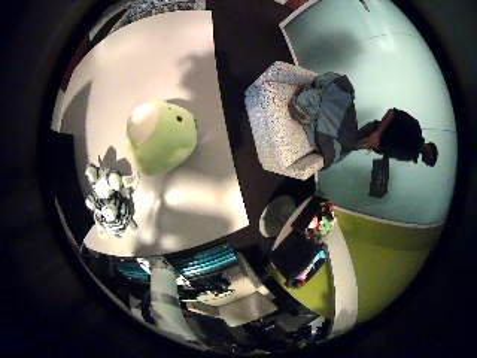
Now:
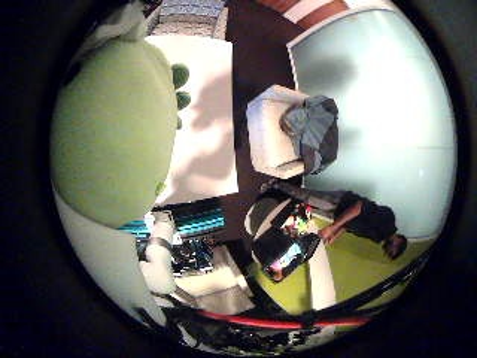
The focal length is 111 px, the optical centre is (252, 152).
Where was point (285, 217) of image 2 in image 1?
[308, 219]
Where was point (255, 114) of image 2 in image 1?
[257, 101]
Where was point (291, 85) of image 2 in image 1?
[293, 64]
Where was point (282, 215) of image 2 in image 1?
[304, 216]
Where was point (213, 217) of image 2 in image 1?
[221, 254]
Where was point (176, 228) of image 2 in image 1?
[178, 272]
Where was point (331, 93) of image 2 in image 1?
[338, 70]
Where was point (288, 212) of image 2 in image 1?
[310, 213]
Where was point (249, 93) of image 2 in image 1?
[245, 79]
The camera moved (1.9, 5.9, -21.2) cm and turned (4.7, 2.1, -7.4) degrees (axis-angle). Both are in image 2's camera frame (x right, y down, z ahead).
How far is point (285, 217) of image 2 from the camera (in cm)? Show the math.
Match in image 1: (308, 219)
Lens distortion: too large to triangulate
Depth ≈ 91.7 cm
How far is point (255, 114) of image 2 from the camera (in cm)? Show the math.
Match in image 1: (257, 101)
Lens distortion: small
With the camera's turn undone = (257, 101) rotated by (-4.7, -2.1, 7.4) degrees = (259, 112)
Disparity in x = 259 − 255 = 4 px, too small to triangulate
Depth ≈ 110.5 cm
